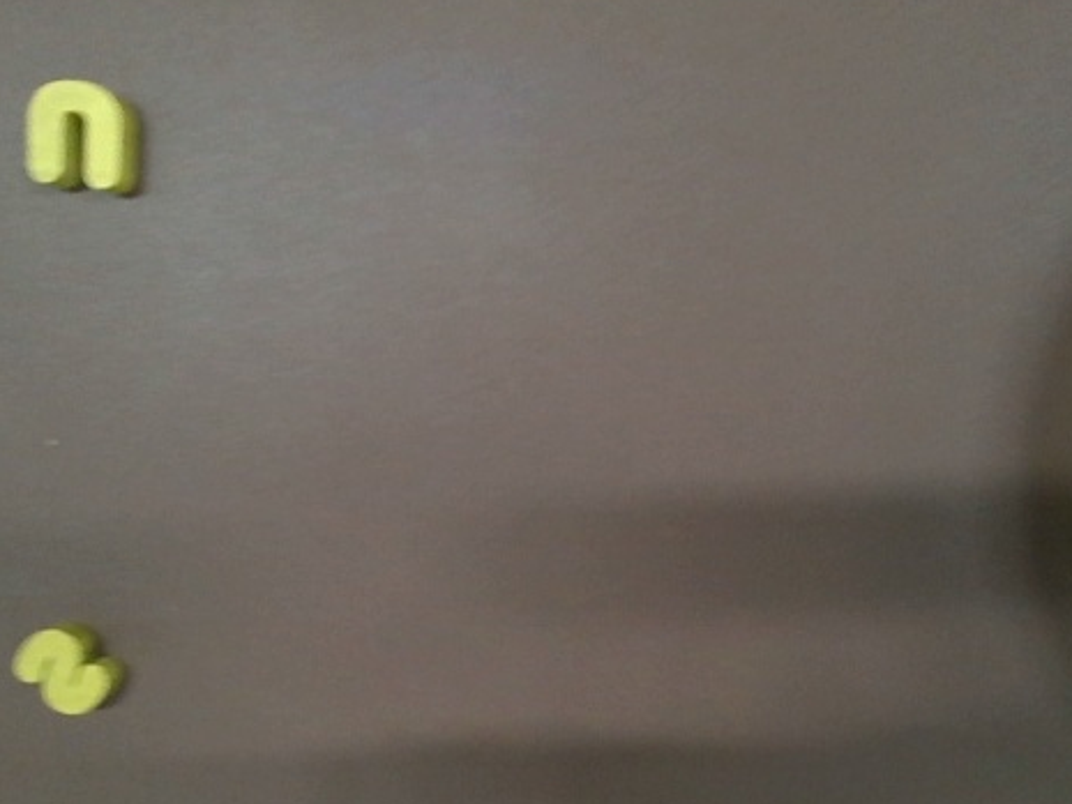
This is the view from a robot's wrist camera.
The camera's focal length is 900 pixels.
width of the yellow letter near (79, 120) in scene (mm): 27
